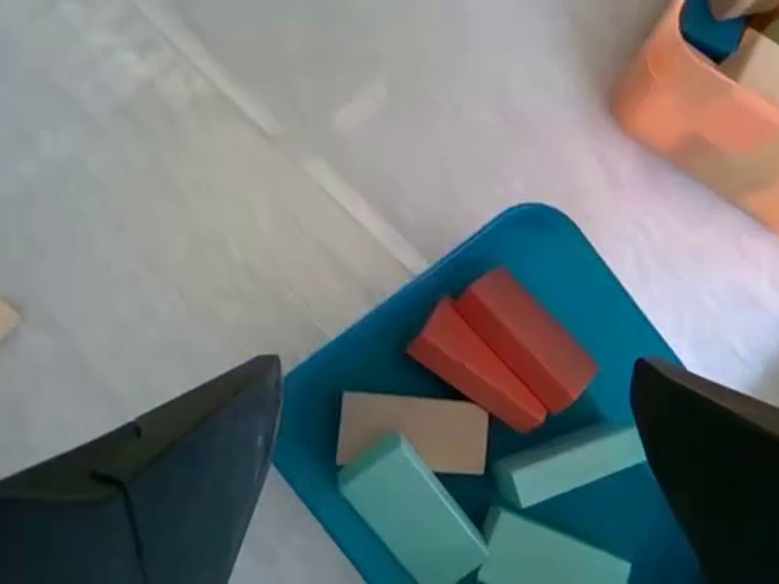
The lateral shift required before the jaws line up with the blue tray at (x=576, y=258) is 49mm right.
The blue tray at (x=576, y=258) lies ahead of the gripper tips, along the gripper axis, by 87mm.
